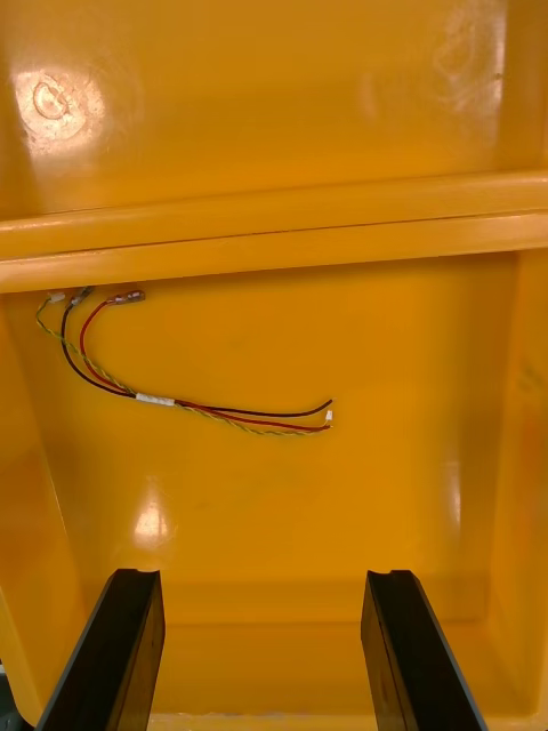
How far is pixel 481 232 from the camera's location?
7.29 inches

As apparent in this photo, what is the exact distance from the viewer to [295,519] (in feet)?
1.010

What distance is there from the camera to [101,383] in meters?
0.284

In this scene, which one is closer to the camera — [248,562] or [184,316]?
[184,316]

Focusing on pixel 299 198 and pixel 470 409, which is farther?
pixel 470 409

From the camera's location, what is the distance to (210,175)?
24.3 centimetres

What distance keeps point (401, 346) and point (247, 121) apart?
0.151 m

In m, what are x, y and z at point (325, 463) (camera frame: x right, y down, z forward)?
(0.040, 0.064, 0.294)

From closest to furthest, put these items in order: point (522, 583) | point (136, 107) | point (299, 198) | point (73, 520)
point (299, 198) → point (136, 107) → point (522, 583) → point (73, 520)

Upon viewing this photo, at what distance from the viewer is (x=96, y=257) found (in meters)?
0.196

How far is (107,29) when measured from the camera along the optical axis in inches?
8.82

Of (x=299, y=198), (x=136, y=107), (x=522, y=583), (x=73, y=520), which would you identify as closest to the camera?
(x=299, y=198)

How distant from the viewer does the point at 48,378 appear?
0.285 meters

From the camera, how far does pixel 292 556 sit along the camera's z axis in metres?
0.318

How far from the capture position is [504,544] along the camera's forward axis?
0.293 meters

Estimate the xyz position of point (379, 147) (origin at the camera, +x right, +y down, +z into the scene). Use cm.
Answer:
(6.0, -11.4, 23.5)

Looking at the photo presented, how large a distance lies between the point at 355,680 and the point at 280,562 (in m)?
0.088

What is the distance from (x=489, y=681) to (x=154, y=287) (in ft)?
1.071

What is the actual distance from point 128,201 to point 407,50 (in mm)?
163

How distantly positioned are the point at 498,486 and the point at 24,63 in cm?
36.8

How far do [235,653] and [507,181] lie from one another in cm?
33.9

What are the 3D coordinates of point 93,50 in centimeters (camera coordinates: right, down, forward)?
(-8.7, -16.0, 22.7)
